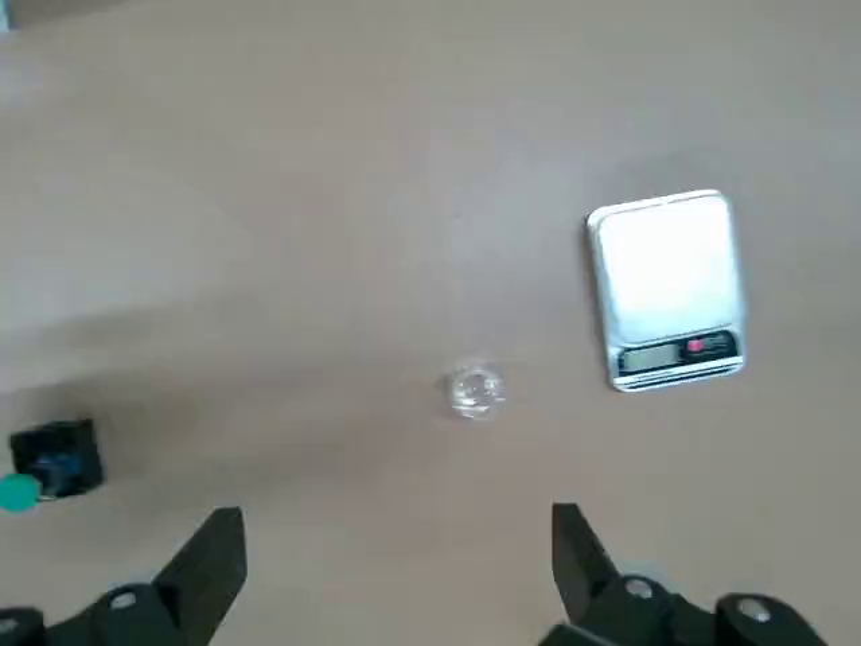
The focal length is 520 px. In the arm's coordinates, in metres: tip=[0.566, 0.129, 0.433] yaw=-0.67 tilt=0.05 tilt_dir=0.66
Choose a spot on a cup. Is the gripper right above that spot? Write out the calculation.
Cup: pixel (475, 390)
Going straight down, the gripper lands at: (421, 350)
Error right in the picture: about 0.061 m
Error up in the picture: about -0.046 m
Picture right, in the arm's axes = (cos(yaw), sin(yaw)) = (cos(-0.67), sin(-0.67)) = (0.784, -0.621)
Picture up, in the arm's axes = (-sin(yaw), cos(yaw)) = (0.621, 0.784)
Move = error right * picture right + error up * picture up = 0.061 * (0.784, -0.621) + (-0.046) * (0.621, 0.784) = (0.019, -0.074) m
New position = tip + move = (0.566, 0.129) + (0.019, -0.074) = (0.585, 0.055) m
Length of the move = sqrt(0.019^2 + (-0.074)^2) = 0.076 m
Lined up (within 0.02 m)? 0.076 >= 0.02, so no
